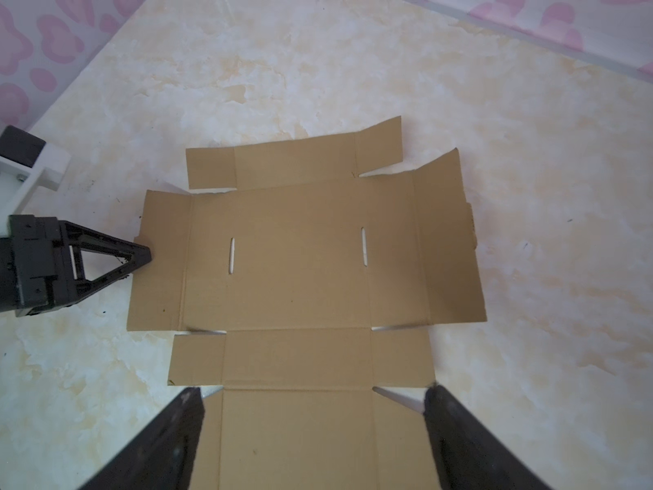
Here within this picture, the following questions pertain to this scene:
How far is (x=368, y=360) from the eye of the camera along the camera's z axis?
0.262 metres

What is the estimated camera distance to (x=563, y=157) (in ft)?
0.967

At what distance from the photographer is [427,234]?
28.0 cm

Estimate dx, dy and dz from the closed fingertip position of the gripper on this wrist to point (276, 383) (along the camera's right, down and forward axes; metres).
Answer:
(-0.044, 0.075, 0.169)

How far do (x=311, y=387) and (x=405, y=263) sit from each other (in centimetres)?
14.6

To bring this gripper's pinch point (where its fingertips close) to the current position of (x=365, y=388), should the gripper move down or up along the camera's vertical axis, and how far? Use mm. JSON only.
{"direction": "down", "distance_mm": 73}

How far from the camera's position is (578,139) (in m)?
0.298

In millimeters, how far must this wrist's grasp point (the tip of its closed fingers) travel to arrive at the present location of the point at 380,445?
192

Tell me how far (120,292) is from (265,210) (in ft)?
0.633

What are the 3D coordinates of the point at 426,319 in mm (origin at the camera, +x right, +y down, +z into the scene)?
(94, 66, 267)

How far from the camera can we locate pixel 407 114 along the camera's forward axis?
1.079 ft

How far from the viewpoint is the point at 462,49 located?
1.127 feet

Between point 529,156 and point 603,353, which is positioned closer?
point 603,353

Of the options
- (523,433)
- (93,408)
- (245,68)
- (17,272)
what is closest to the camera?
(17,272)

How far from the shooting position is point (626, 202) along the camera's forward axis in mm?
277

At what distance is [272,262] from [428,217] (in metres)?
0.167

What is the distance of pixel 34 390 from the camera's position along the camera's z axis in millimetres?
285

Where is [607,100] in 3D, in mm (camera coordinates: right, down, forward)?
(294, -142, 306)

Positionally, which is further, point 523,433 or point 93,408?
point 93,408

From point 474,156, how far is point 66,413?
0.508m

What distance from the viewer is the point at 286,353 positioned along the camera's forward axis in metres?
0.270

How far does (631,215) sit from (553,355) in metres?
0.146

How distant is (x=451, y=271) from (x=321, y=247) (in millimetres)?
126

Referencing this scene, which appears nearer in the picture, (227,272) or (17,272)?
(17,272)

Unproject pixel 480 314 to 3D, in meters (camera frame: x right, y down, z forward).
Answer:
(0.122, 0.052, 0.228)

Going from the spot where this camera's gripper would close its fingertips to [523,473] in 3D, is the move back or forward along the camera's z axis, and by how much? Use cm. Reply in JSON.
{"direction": "back", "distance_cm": 3.2}

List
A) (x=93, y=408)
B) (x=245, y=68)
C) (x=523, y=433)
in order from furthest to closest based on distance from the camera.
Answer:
(x=245, y=68), (x=93, y=408), (x=523, y=433)
